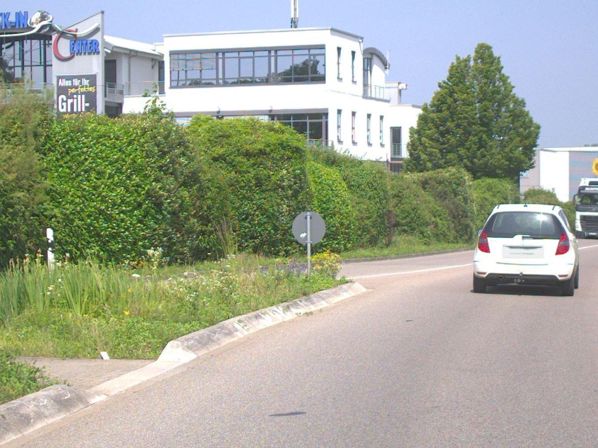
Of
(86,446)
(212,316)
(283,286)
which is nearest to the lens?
(86,446)

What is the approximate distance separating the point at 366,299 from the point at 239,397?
1144 cm

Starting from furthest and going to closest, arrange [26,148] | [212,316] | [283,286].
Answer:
1. [26,148]
2. [283,286]
3. [212,316]

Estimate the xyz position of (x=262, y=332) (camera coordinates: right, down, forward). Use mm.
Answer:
(-416, 1229, 17318)

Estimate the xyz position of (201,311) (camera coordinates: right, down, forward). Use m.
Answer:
(-1.10, 0.98, 17.23)

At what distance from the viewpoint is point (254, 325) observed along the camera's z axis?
1781 centimetres

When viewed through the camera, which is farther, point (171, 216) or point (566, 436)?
point (171, 216)

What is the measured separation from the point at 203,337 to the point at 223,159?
26.1 metres

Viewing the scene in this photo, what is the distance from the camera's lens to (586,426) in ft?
34.7

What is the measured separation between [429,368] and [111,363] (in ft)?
9.81

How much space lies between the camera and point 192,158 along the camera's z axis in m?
37.0

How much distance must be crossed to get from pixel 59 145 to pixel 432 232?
2954cm

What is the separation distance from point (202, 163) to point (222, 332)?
20.9 meters

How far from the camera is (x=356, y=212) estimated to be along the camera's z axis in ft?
159

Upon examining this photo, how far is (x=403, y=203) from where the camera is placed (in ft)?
181

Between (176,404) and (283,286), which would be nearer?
(176,404)

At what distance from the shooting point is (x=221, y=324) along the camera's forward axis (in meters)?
16.7

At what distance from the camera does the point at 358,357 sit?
591 inches

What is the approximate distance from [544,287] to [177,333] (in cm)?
1262

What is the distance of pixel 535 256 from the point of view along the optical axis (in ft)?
84.8

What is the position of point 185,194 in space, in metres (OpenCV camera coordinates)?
(-2.68, -0.68, 35.76)

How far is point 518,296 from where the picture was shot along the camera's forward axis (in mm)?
24527

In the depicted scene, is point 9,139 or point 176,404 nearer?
point 176,404
